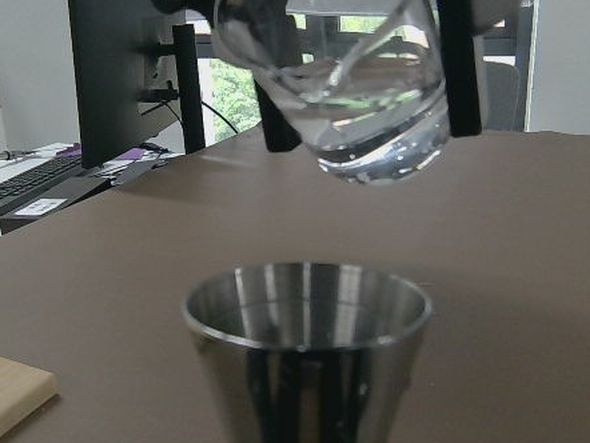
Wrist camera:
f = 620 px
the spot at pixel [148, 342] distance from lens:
514 mm.
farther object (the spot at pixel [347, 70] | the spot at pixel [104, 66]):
The spot at pixel [104, 66].
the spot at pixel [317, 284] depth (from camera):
141 mm.
